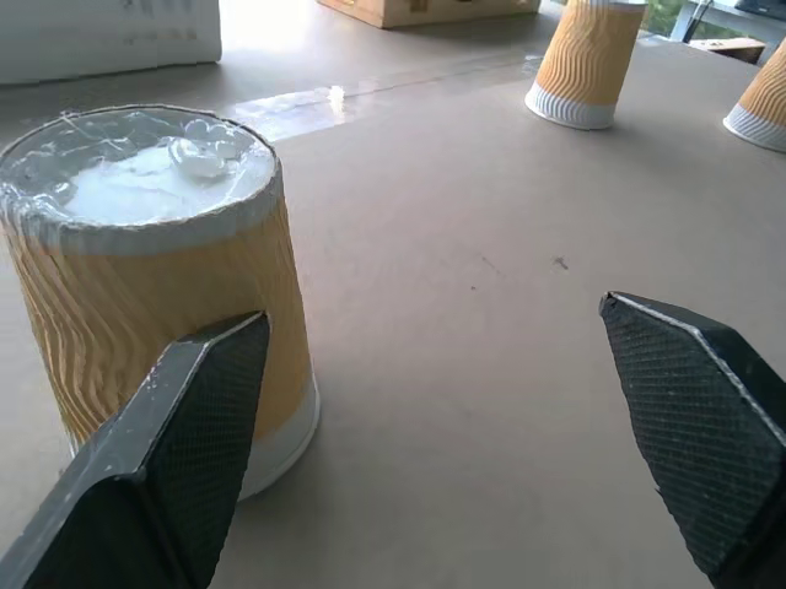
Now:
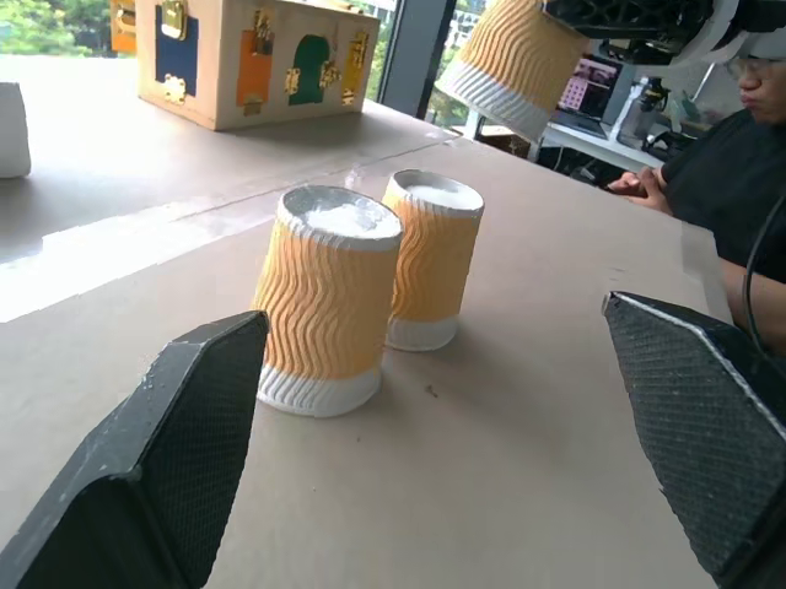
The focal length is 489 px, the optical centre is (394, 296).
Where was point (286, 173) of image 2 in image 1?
[445, 66]
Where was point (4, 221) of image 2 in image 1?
[196, 93]
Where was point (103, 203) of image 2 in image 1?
[274, 83]
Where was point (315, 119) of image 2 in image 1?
[485, 19]
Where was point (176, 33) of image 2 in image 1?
out of view
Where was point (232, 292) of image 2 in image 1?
[372, 158]
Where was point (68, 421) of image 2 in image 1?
hidden
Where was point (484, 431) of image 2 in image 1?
hidden
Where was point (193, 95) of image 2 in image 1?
out of view
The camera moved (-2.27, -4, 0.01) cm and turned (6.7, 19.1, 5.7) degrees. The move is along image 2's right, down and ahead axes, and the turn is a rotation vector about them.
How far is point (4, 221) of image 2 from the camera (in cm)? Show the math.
Same point in image 1: (196, 93)
Lens distortion: too large to triangulate
Depth by eye: about 27.6 cm
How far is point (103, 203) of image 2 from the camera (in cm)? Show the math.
Same point in image 1: (274, 83)
Lens distortion: small
Without the rotation = (274, 83) rotated by (-6.7, -19.1, -5.7) degrees = (67, 143)
Parallax in y = 143 - 203 = -60 px
Pixels from centre = 143 - 296 = -153 px
Depth = (focal length * move down - pixels from centre * move ahead) / parallax = (489 * (-4) - (-153) * 0.01) / (-60) = (-1956 - (-1.53)) / (-60) = -1954.47 / (-60) = 32.6 cm
